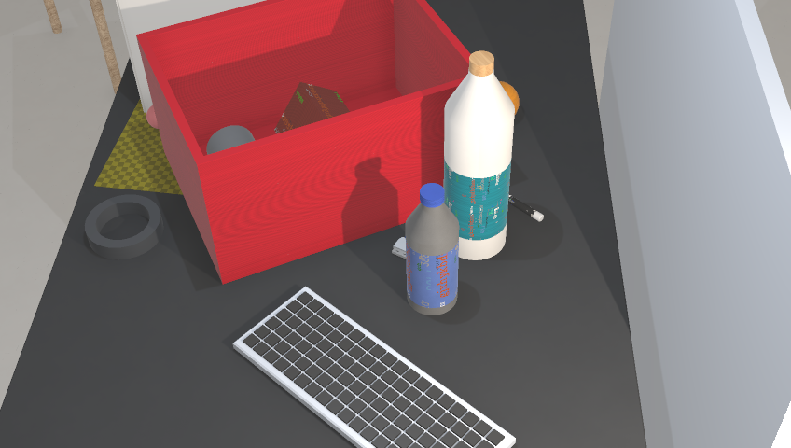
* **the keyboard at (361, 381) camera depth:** 130 cm.
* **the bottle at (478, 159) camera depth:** 132 cm.
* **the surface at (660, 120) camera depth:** 157 cm.
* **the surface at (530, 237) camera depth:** 148 cm.
